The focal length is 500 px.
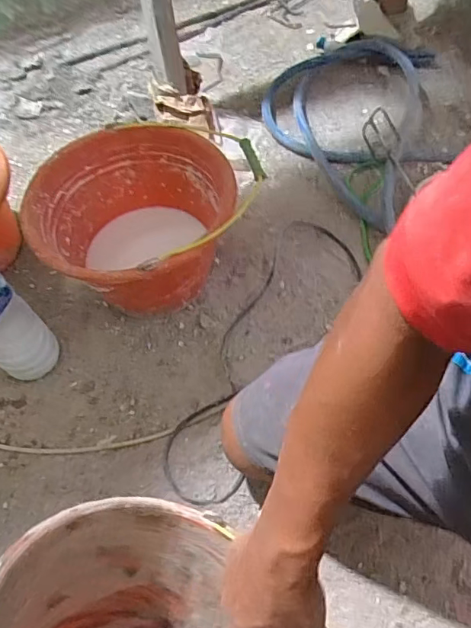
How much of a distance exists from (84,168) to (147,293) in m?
0.226

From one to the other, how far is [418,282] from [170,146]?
57.7 cm

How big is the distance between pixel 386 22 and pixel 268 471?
98.4 cm

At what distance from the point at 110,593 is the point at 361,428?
1.303ft

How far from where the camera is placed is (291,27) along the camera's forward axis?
1208 mm

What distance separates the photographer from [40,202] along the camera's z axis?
71.3 centimetres

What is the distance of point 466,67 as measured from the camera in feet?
3.533

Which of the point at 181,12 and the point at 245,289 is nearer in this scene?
the point at 245,289

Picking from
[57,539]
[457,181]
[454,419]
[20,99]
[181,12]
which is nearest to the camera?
[457,181]

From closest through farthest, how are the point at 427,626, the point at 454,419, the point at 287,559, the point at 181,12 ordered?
the point at 287,559 → the point at 454,419 → the point at 427,626 → the point at 181,12

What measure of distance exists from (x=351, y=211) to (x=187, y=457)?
49.9cm

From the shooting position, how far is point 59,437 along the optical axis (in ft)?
2.357

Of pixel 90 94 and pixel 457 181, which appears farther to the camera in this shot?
pixel 90 94

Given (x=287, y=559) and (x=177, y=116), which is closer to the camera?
(x=287, y=559)

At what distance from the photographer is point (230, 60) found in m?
1.151

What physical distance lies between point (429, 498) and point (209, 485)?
31.2 cm

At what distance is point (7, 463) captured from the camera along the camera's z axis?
70.2 centimetres

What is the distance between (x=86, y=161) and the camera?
2.476 ft

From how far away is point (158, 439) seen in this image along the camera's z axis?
2.333 feet

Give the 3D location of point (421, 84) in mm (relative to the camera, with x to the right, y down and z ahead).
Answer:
(398, -492, 1070)

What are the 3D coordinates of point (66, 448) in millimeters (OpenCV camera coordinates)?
(-240, 191, 709)

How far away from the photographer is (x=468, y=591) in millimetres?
602

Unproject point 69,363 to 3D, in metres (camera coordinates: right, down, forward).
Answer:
(-0.257, 0.077, 0.775)
